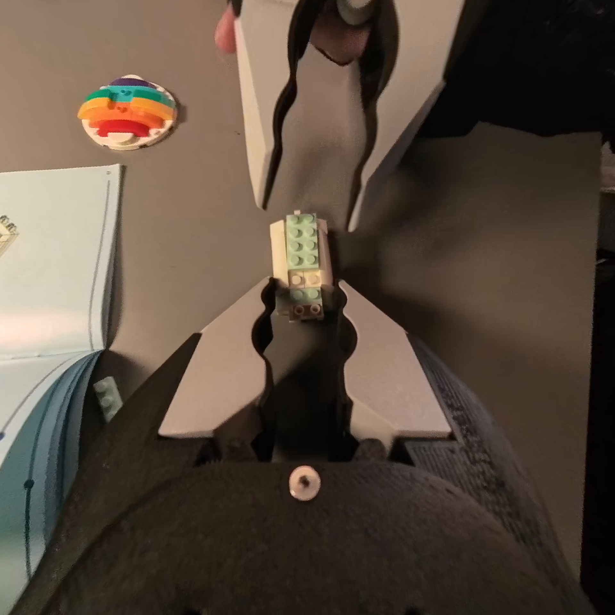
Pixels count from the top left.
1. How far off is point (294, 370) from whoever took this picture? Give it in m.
0.141 m
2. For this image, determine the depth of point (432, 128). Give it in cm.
19.2 cm
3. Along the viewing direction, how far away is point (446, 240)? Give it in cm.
16.9 cm
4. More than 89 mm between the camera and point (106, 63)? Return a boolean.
True
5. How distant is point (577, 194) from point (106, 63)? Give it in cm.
36.7 cm
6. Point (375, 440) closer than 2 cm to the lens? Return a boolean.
False
